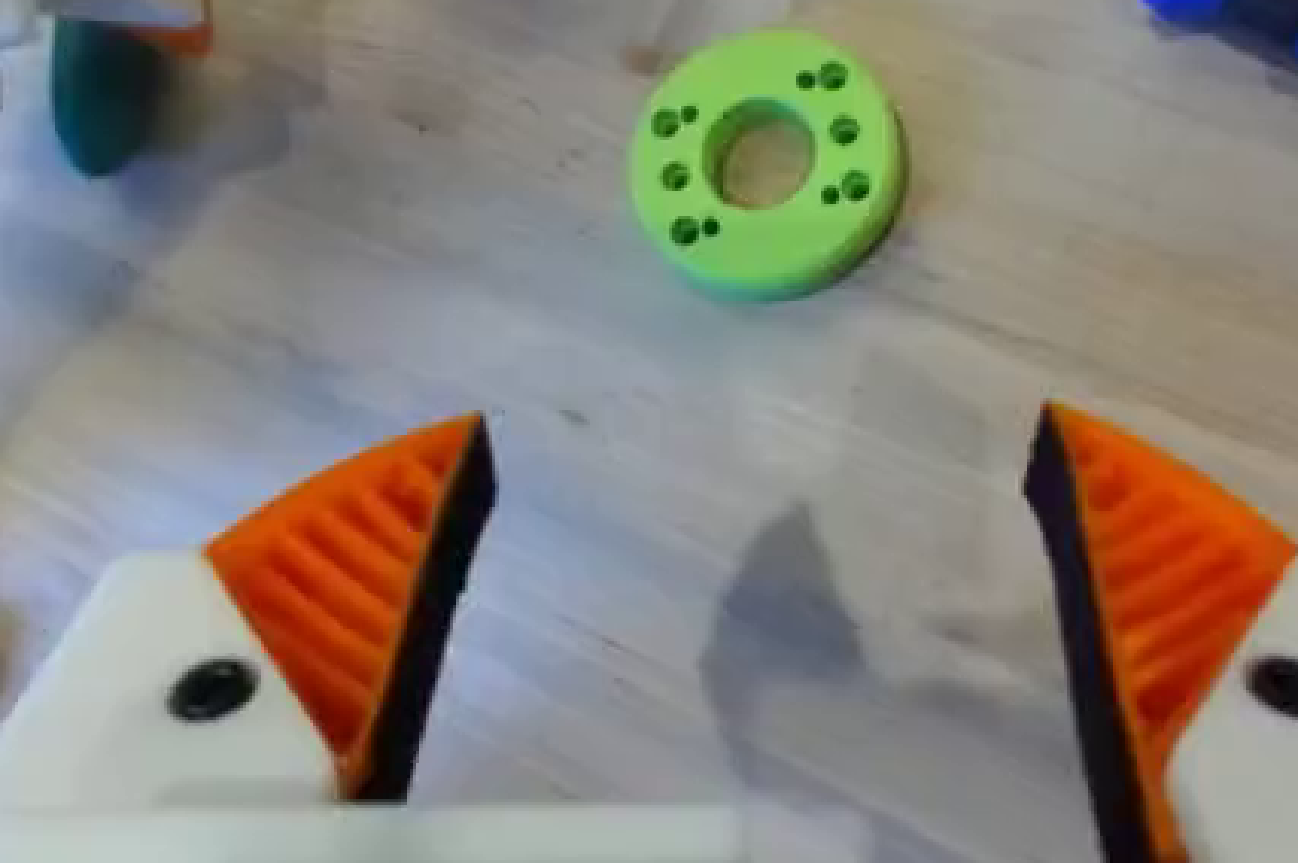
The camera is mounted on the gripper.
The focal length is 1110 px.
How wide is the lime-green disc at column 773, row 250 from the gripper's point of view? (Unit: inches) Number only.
3.5
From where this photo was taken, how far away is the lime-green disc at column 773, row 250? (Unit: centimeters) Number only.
35.6
